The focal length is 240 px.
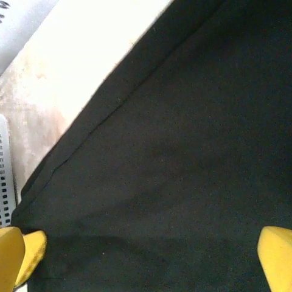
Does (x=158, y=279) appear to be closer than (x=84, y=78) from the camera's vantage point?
Yes

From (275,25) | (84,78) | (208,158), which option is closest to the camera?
(275,25)

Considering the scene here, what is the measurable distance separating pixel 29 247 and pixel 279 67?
0.32 metres

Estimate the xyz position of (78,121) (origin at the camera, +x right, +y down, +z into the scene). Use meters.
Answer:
(-0.071, -0.026, 0.253)

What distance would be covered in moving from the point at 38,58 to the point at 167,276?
308mm

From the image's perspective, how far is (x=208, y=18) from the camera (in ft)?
0.48

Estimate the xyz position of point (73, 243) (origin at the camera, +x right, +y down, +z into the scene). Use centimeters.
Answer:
(-8.2, 11.0, 26.5)

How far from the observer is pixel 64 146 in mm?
274

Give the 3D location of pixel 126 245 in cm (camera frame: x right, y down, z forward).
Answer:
(-1.7, 8.8, 20.9)

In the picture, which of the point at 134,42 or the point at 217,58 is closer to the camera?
the point at 217,58

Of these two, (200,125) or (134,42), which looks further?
(134,42)

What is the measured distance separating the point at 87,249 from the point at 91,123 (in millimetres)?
132

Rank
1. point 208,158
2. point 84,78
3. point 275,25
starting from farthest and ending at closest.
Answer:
1. point 84,78
2. point 208,158
3. point 275,25

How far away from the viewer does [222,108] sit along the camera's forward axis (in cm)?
14.4

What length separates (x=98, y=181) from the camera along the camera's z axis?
0.24 m

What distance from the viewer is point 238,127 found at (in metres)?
0.14

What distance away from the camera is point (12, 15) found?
11.93 inches

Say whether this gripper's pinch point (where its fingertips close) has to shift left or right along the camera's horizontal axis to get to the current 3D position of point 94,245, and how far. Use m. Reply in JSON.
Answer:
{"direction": "left", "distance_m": 0.051}

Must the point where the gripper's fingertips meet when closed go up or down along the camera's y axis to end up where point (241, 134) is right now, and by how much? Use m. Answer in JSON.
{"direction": "up", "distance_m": 0.043}

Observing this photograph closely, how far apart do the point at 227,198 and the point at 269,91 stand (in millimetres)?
64

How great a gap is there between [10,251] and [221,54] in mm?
143

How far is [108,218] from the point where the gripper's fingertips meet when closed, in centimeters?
14.3

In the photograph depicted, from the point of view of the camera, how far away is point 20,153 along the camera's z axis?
39.1 cm

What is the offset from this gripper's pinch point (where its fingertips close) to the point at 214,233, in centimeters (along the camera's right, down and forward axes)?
(4.5, 1.8, 5.6)

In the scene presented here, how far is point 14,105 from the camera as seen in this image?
0.40m

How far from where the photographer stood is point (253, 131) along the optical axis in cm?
13.0

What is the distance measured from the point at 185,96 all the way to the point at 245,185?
0.224 feet
